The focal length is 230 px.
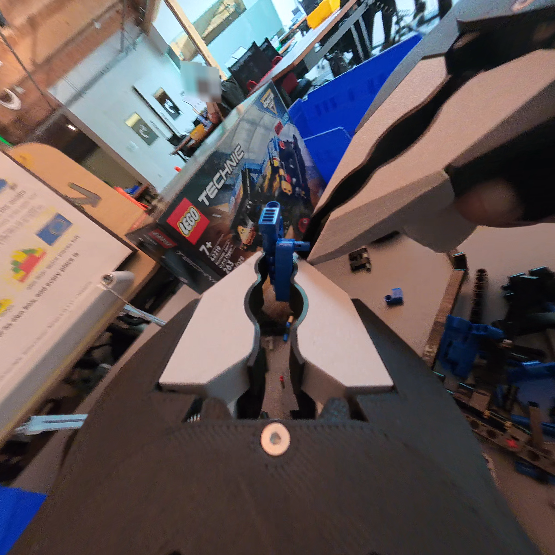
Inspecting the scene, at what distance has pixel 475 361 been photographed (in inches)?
6.54

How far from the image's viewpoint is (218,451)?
0.047 metres

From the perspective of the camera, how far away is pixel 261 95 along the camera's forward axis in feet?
0.933

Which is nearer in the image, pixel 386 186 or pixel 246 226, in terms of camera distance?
pixel 386 186

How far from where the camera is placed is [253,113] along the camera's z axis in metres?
0.270

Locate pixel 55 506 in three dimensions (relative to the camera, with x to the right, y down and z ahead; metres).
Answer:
(-0.042, 0.043, 0.043)

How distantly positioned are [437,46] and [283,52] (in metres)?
4.876

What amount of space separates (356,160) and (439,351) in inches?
6.02

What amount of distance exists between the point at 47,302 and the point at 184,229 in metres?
0.159

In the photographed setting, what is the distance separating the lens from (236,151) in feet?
0.808

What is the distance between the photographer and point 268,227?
10.6 cm

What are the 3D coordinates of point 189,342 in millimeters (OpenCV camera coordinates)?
(-29, 21, 76)

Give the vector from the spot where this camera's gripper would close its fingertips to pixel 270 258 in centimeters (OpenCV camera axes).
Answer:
(-0.3, 0.6, -3.2)

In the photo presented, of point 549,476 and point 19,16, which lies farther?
point 19,16

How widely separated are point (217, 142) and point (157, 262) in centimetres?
13.8

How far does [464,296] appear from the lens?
200 mm

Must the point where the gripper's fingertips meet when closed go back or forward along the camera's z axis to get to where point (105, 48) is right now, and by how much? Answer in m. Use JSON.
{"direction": "forward", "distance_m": 4.819}

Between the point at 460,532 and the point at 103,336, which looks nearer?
the point at 460,532

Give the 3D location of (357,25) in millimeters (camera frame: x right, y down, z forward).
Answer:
(775, -2436, 2249)

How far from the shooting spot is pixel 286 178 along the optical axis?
310 mm

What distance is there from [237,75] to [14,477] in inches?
156.87

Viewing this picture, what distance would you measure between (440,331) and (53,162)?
435 mm

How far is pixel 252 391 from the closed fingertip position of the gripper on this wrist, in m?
0.176

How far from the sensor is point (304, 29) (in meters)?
3.609

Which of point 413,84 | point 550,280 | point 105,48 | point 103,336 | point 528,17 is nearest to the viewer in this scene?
point 528,17

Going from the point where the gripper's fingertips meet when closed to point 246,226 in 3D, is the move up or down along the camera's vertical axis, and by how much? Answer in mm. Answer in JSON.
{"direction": "up", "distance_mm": 40}

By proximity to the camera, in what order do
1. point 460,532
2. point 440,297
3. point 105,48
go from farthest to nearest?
point 105,48
point 440,297
point 460,532
